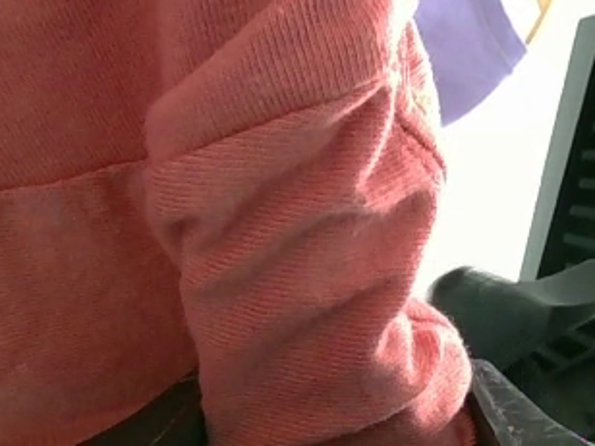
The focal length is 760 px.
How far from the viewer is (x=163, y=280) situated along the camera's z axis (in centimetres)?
14.7

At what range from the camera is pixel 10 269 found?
143 mm

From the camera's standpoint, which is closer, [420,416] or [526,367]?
[420,416]

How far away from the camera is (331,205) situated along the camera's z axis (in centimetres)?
9.8

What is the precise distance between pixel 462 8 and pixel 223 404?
22.05 inches

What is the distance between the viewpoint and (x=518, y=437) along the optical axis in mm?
97

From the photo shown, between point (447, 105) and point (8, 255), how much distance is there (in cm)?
51.2

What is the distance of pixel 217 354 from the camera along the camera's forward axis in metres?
0.105

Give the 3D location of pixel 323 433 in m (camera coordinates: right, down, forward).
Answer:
(0.004, 0.029, 0.104)

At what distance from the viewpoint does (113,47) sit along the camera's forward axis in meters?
0.145

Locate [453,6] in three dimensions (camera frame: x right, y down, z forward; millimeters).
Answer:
(125, -172, 610)

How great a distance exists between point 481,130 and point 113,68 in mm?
694

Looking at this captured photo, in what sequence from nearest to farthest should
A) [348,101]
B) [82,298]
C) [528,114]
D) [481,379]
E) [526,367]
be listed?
[348,101], [481,379], [82,298], [526,367], [528,114]

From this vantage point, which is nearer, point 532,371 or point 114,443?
point 114,443

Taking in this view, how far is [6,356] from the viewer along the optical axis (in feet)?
0.474

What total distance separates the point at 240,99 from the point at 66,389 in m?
0.077

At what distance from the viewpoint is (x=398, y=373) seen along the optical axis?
10.4 centimetres

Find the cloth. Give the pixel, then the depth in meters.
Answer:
[45, 103], 0.145 meters
